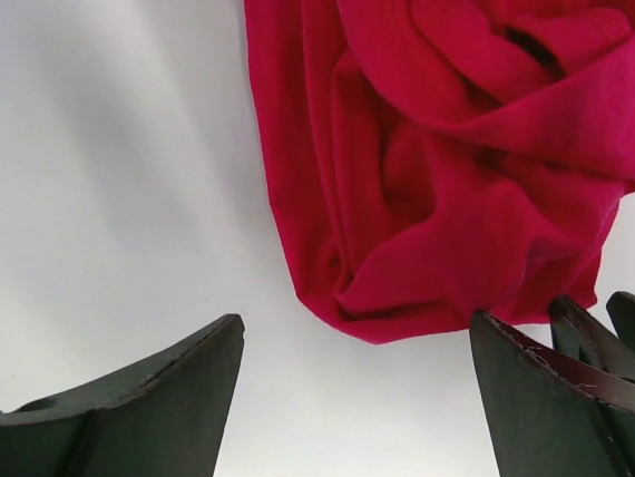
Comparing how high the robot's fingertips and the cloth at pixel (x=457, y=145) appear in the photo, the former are lower.
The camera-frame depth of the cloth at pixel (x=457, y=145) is 6 inches.
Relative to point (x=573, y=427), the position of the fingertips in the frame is higher.
